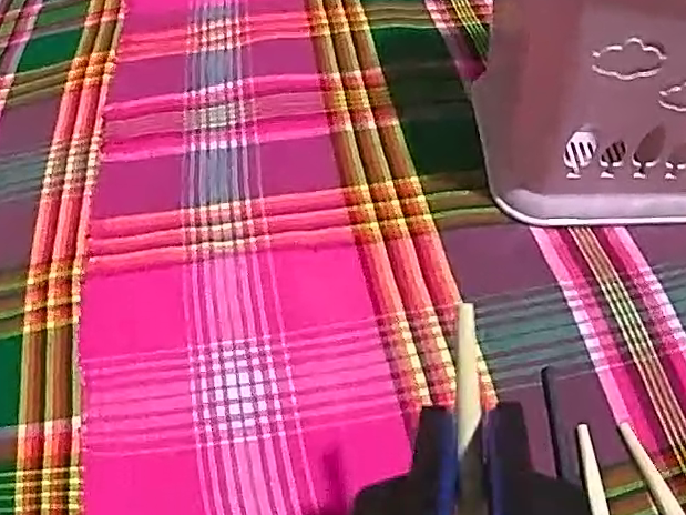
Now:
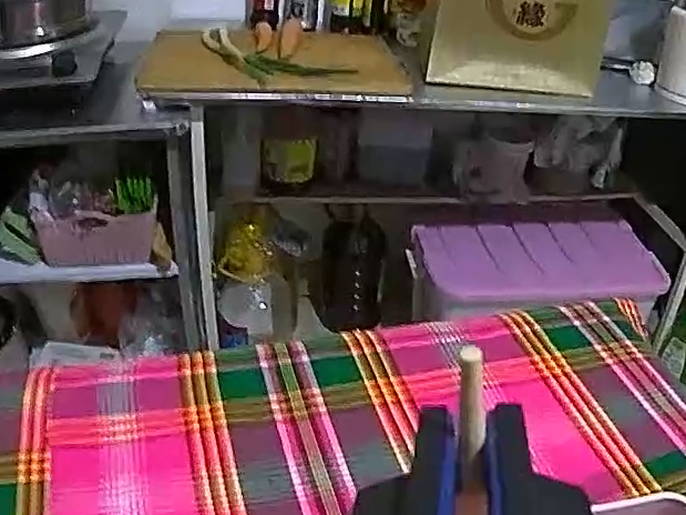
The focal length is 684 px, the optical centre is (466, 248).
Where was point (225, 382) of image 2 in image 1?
out of view
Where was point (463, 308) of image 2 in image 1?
out of view
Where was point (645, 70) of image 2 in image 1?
out of view
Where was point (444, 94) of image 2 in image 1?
out of view
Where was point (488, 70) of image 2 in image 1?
out of view
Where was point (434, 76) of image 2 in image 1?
out of view
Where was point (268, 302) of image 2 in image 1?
out of view
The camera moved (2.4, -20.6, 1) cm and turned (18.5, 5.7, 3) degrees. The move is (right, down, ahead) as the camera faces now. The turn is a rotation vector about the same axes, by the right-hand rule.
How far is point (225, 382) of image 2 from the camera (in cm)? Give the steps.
In image 1: out of view, so can't triangulate
Depth ≈ 49.7 cm
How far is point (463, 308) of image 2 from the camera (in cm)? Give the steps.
In image 1: out of view, so can't triangulate
Depth ≈ 130.4 cm
